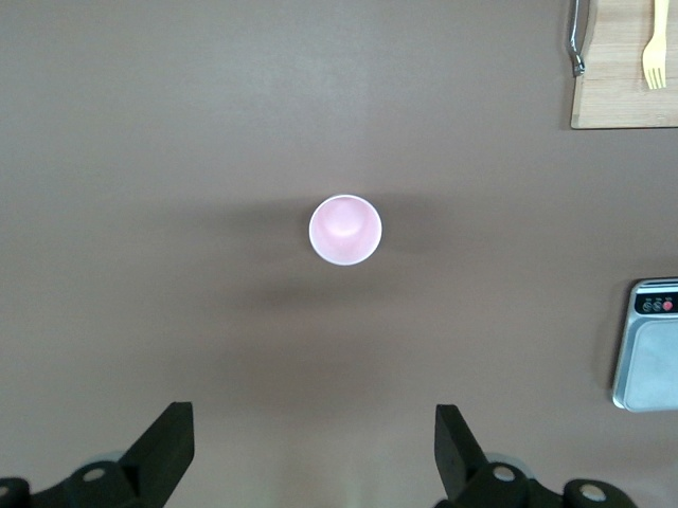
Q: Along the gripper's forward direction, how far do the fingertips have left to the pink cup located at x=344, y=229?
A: About 356mm
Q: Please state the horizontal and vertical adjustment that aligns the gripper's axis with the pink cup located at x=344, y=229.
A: Right: 13mm; up: 68mm
